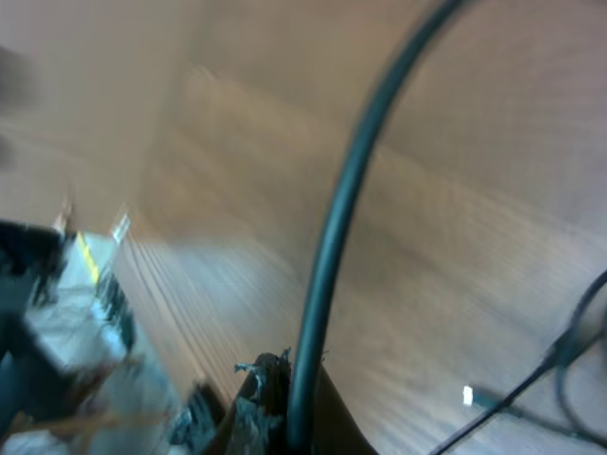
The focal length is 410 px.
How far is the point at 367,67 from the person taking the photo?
453mm

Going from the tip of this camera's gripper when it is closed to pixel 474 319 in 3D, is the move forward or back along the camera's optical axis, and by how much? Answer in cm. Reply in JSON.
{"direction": "forward", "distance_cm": 23.3}

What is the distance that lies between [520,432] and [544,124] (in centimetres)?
23.0

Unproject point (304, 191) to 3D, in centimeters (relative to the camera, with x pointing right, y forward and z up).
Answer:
(0.1, 48.5, 4.3)

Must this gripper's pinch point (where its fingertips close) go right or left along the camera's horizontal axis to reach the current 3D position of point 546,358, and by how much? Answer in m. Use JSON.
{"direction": "right", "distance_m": 0.173}

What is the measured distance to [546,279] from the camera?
298 millimetres

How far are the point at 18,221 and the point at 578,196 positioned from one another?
0.80 m

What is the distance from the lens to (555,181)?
0.31 m

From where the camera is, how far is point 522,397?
295 millimetres

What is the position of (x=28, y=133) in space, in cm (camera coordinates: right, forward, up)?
(-44.3, 64.8, 15.2)

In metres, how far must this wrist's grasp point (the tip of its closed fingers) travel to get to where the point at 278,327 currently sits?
0.39

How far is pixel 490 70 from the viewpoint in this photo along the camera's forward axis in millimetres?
356

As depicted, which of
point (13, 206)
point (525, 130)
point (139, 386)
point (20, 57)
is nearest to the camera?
point (525, 130)

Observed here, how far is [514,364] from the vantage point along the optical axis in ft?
0.99

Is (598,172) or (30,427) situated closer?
(598,172)

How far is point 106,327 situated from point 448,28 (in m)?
2.96

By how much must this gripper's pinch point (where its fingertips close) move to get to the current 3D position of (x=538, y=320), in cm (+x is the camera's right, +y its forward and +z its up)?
(17.1, 20.2, -3.3)

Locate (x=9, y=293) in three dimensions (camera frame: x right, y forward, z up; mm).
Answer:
(-2597, 3556, -586)

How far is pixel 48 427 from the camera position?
176.6cm

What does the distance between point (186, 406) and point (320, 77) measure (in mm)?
449

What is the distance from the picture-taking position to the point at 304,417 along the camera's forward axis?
0.07 meters

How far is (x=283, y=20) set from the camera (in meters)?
0.58

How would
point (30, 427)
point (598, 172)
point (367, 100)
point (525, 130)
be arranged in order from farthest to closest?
point (30, 427), point (367, 100), point (525, 130), point (598, 172)

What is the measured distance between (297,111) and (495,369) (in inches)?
14.22

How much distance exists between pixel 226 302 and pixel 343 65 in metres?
0.33

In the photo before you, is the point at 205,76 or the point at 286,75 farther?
the point at 205,76
